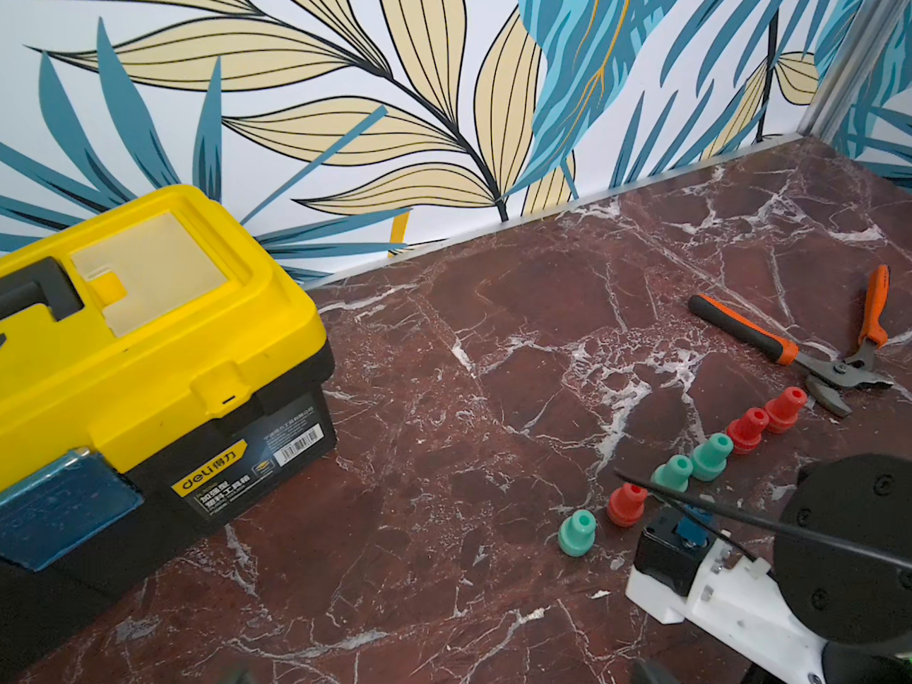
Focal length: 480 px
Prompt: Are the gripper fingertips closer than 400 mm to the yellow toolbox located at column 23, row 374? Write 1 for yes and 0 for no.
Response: 1

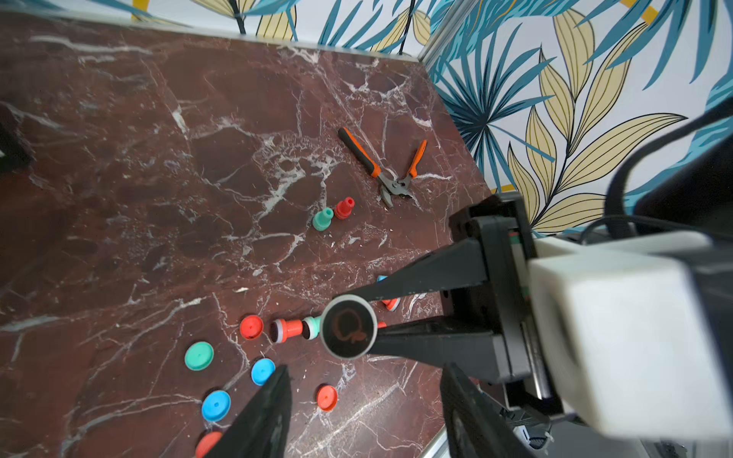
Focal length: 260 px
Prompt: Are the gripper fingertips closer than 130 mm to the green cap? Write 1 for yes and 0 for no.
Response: 0

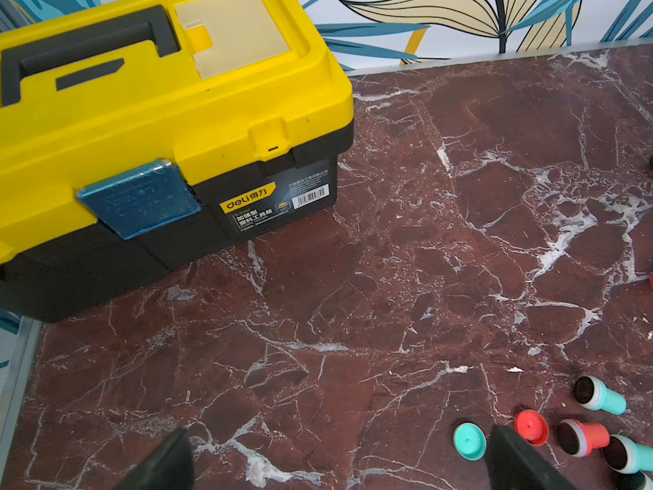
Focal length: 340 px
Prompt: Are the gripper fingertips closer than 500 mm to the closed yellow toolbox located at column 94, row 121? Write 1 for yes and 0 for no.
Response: 1

